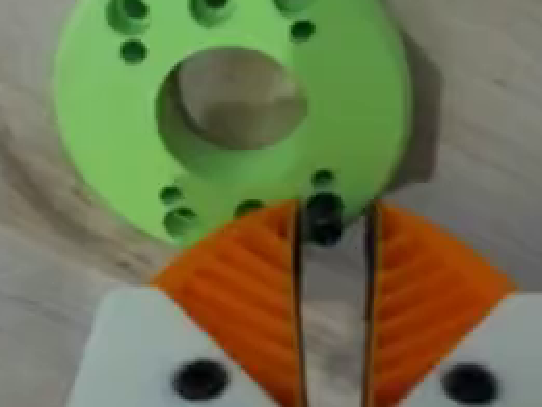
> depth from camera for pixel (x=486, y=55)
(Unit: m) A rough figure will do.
approximately 0.19 meters
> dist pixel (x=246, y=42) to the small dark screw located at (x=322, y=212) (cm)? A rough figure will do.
approximately 5 centimeters
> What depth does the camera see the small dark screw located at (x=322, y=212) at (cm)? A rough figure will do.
approximately 20 centimeters
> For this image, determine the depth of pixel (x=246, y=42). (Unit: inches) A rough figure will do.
approximately 7 inches
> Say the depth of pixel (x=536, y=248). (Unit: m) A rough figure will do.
approximately 0.22 meters
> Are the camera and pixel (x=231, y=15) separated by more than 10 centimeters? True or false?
true
